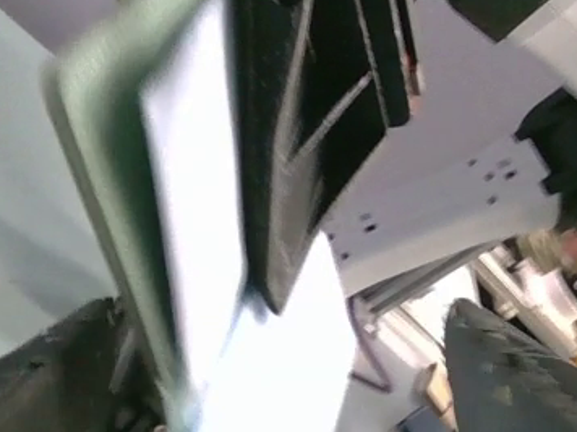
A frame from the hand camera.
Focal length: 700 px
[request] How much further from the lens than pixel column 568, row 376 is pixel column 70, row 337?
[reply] about 2.2 centimeters
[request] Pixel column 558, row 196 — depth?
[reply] about 46.2 centimeters
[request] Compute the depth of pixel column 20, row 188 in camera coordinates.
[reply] about 57.5 centimeters
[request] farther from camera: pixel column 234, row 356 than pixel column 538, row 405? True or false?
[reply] true
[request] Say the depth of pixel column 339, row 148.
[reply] about 21.1 centimeters
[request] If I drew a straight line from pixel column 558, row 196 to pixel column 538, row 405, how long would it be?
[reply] about 39.3 centimeters
